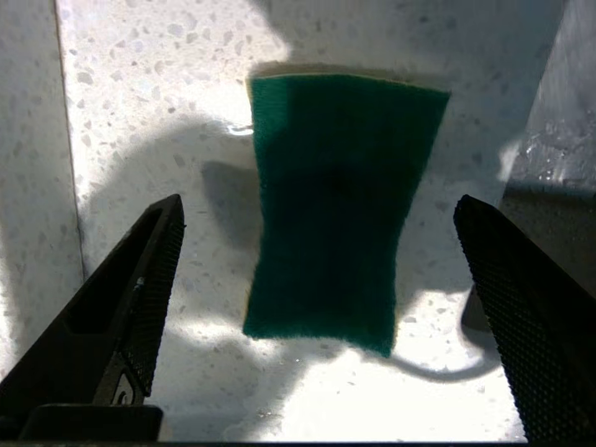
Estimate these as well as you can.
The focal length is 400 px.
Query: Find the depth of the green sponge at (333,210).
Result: Roughly 0.135 m.
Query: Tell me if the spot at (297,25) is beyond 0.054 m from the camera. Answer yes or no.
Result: Yes.
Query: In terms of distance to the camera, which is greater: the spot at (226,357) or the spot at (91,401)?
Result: The spot at (226,357).
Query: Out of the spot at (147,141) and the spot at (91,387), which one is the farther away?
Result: The spot at (147,141).
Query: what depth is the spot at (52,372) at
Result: Roughly 0.068 m.
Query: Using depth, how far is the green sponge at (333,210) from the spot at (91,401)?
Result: Roughly 0.090 m.
